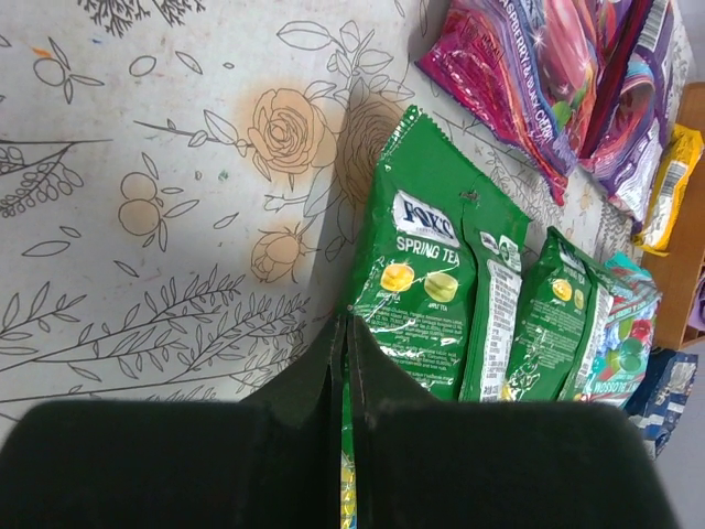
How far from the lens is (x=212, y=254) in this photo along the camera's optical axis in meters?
0.13

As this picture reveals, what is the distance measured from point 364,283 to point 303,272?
23 millimetres

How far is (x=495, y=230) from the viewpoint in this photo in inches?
7.68

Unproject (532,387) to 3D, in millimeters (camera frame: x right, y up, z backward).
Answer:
(106, -69, -253)

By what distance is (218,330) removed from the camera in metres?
0.13

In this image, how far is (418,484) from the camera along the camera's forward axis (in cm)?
3.0

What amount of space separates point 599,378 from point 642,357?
0.08 m

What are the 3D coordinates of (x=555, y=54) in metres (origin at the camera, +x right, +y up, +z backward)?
(0.090, 0.097, -0.189)

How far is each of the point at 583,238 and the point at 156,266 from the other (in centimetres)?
30.4

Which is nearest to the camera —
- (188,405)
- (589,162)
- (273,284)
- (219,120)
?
(188,405)

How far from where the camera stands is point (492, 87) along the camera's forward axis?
17.5 cm

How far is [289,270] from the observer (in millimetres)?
147

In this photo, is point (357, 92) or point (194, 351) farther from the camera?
point (357, 92)

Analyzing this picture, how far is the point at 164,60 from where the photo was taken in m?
0.11

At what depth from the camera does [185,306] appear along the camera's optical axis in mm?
125

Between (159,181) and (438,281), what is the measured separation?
9.9 cm

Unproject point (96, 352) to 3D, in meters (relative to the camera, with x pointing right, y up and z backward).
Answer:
(-0.068, -0.021, -0.111)

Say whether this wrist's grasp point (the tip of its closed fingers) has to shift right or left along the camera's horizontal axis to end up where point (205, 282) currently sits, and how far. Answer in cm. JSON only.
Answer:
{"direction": "left", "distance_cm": 4.1}

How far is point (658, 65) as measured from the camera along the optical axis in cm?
27.1

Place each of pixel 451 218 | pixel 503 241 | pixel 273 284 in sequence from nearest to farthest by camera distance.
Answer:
pixel 273 284 < pixel 451 218 < pixel 503 241

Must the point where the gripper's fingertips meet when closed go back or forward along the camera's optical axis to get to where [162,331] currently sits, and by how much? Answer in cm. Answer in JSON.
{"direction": "back", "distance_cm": 2.8}

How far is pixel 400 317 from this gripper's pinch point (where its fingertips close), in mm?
20

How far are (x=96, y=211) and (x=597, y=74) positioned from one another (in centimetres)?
25.2

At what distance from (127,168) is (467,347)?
5.33 inches

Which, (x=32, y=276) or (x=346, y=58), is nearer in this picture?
(x=32, y=276)

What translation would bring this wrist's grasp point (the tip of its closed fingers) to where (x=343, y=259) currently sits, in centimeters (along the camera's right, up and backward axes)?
(-0.1, 2.3, -1.3)

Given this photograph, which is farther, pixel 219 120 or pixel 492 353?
pixel 492 353
